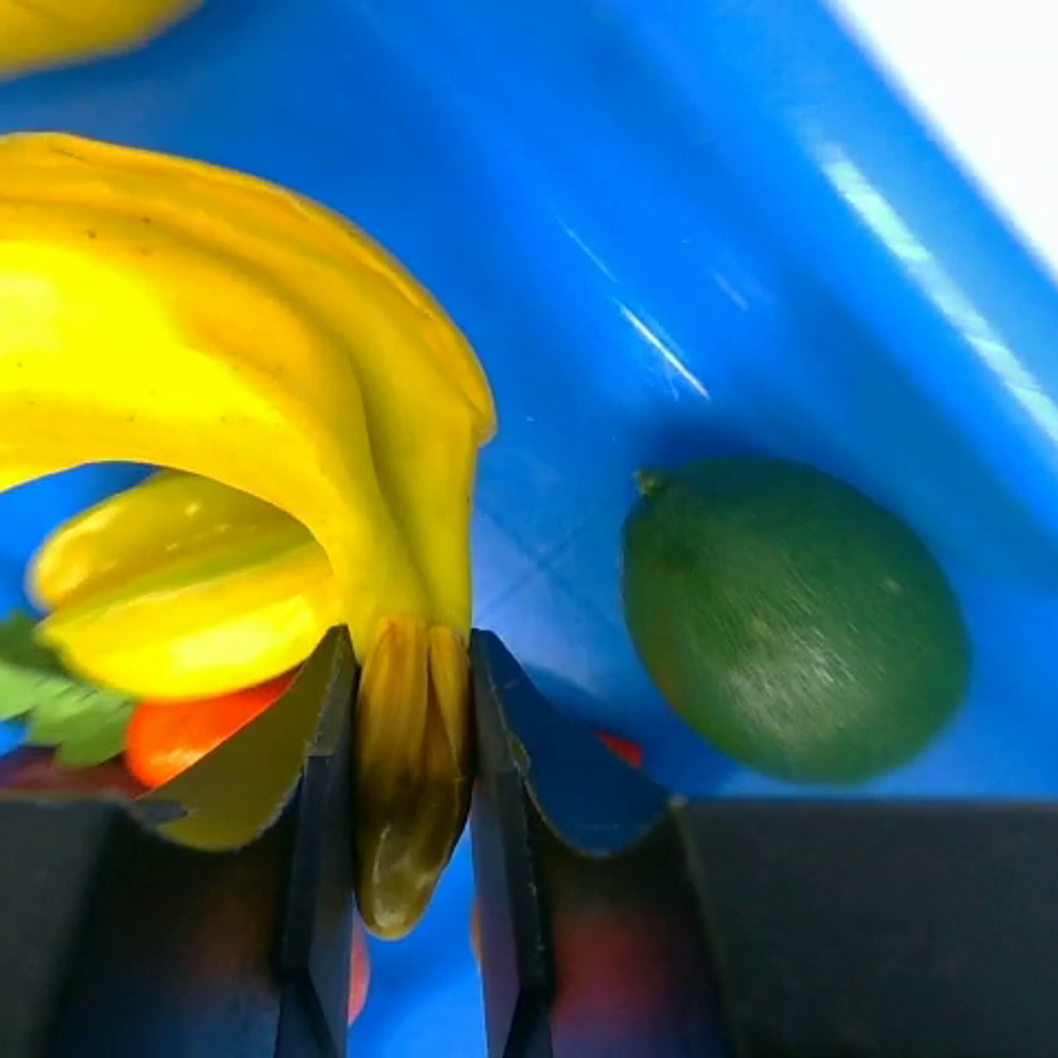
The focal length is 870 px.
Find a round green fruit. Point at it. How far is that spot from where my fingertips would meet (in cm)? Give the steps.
Where the fingertips would meet: at (412, 651), depth ≈ 14.9 cm
Round green fruit: at (794, 618), depth ≈ 18.0 cm
Ahead = object depth - fingertip depth = 18.0 - 14.9 = 3.1 cm
Right of the fingertips ≈ 7.9 cm
Down from the fingertips ≈ -0.3 cm
Total distance = sqrt(ahead^2 + right^2 + down^2) = sqrt(3.1^2 + 7.9^2 + (-0.3)^2) = 8.5 cm
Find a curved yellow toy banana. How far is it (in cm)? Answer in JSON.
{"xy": [40, 331], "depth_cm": 12.2}
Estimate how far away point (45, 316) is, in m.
0.121
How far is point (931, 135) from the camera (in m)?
0.190
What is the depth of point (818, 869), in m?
0.032
